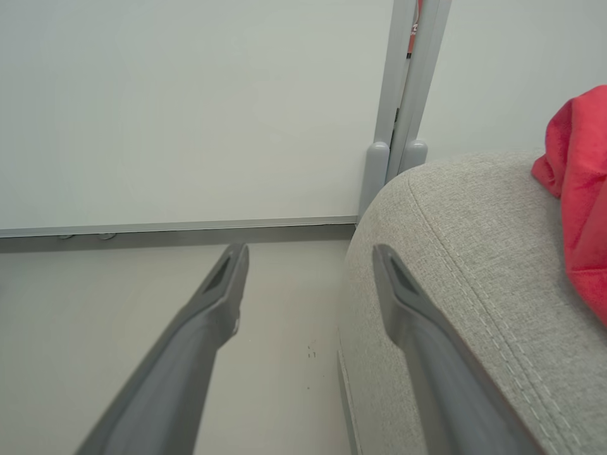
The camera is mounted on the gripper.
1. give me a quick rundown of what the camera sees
A grey fabric-covered padded piece fills the lower right, with some red cloth on top at the right edge. Behind it are white panels with grey uprights between them, above a plain pale floor. Two dark gripper fingers reach in from the bottom.
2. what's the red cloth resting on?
the grey padded fabric seat
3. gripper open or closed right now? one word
open
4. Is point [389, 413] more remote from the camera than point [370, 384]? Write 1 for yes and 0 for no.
0
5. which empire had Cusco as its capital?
the Inca Empire
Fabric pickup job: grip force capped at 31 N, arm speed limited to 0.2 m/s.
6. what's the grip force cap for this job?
31 N
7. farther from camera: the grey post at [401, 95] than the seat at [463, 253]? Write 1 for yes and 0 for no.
1
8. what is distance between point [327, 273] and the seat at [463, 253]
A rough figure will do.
43 centimeters.
